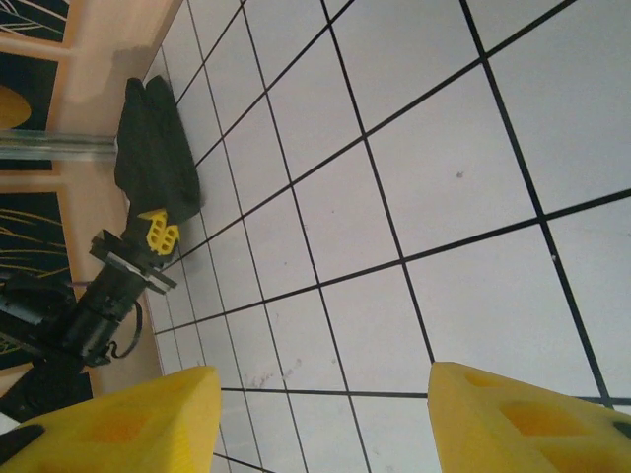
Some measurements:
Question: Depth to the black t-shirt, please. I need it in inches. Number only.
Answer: 21.4

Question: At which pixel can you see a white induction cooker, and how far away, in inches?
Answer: not found

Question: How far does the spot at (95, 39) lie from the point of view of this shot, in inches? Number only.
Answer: 21.6

